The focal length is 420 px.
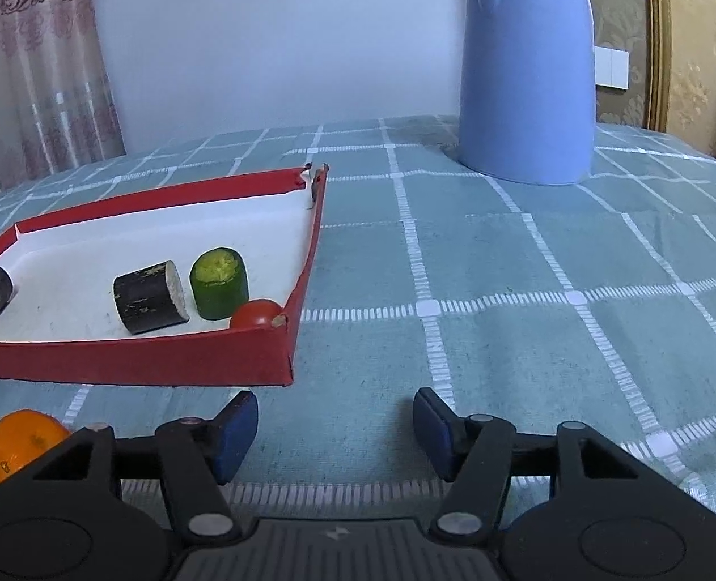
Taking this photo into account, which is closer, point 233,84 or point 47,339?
point 47,339

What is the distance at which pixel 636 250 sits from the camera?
0.255 meters

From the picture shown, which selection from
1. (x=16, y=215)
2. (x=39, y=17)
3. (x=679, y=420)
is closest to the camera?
(x=679, y=420)

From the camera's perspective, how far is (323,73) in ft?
3.241

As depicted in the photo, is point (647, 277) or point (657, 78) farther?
point (657, 78)

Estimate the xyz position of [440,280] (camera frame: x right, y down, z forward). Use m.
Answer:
(0.047, -0.006, 0.242)

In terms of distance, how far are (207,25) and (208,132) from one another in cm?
33.1

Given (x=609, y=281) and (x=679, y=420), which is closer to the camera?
(x=679, y=420)

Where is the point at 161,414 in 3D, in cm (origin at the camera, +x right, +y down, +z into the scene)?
(-8.8, 5.6, 17.1)

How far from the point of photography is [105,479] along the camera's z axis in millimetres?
62

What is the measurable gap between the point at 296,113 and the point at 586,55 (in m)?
0.883

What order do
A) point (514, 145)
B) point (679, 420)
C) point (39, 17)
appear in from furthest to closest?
point (39, 17) → point (514, 145) → point (679, 420)

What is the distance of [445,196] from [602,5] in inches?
29.44

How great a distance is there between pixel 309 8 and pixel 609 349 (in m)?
1.050

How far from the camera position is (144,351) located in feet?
0.546

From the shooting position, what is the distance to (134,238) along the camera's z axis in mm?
319

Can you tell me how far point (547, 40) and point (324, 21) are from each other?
2.615 ft

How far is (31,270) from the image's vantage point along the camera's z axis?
29.6 centimetres

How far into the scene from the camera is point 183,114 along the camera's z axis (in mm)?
1133

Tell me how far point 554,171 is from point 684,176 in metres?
0.221

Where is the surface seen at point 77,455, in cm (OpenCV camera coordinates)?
(-6.0, 3.6, 7.2)

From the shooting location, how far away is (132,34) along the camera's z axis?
100.2 cm

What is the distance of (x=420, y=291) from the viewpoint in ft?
0.770
